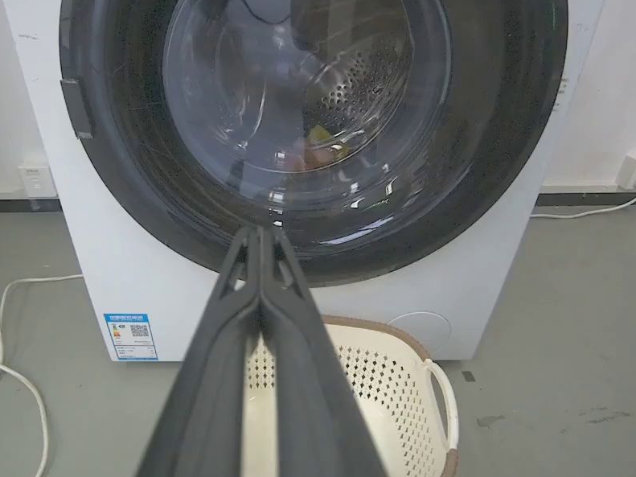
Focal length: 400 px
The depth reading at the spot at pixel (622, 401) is 695 millimetres.
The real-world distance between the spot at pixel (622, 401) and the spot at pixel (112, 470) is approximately 799 millimetres.
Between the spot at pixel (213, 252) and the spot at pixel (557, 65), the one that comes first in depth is the spot at pixel (557, 65).
